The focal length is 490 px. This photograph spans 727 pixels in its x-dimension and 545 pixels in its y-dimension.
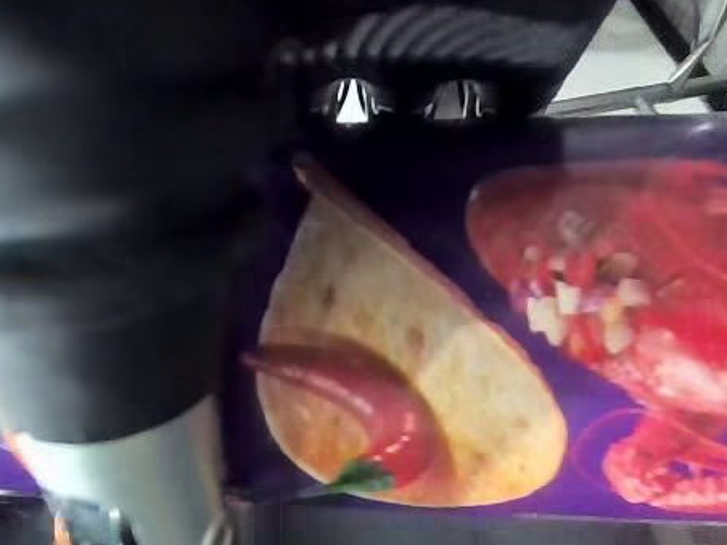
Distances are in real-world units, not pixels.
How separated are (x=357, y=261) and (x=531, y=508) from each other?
0.165ft

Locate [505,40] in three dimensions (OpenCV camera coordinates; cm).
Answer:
(2.0, -3.3, 7.6)

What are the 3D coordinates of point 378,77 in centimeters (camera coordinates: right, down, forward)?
(0.2, -3.1, 8.2)

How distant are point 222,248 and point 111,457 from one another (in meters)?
0.03

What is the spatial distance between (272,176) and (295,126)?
0.40 inches

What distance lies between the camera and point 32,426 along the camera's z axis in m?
0.06

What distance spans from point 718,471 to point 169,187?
3.60 inches

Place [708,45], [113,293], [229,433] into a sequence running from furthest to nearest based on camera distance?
1. [708,45]
2. [229,433]
3. [113,293]

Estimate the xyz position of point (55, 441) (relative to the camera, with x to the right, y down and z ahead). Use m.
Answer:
(-0.039, 0.022, 0.058)

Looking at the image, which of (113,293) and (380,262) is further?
(380,262)

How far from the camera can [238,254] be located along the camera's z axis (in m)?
0.06

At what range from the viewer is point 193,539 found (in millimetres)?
68

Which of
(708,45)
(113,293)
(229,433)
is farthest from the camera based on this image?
(708,45)

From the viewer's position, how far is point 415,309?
7.7cm

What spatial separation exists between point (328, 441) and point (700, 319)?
0.06 metres

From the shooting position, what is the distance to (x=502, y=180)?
3.08 inches

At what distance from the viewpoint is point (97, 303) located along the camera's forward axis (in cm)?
5.0

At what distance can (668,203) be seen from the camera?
77 mm

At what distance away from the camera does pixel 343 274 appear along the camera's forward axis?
0.08 meters

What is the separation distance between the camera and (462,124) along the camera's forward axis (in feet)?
0.28

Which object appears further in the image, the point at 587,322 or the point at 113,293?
the point at 587,322

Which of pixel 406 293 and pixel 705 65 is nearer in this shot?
pixel 406 293
